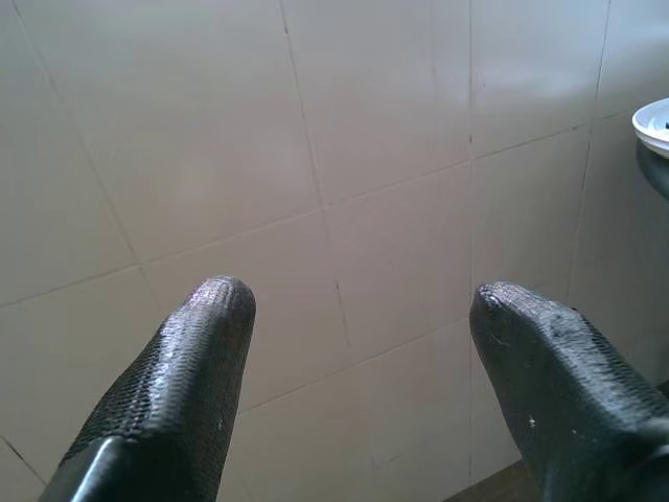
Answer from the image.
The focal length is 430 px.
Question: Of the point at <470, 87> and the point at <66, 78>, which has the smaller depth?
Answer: It looks like the point at <66, 78> is nearer.

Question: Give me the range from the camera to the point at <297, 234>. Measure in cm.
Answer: Roughly 46.5 cm.

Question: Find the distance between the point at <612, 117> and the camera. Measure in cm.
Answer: Approximately 57.0 cm.

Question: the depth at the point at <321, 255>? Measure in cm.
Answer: Around 48.9 cm.

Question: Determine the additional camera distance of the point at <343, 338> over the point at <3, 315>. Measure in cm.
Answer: By about 17.3 cm.

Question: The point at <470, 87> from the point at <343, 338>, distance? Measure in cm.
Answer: Around 34.1 cm.

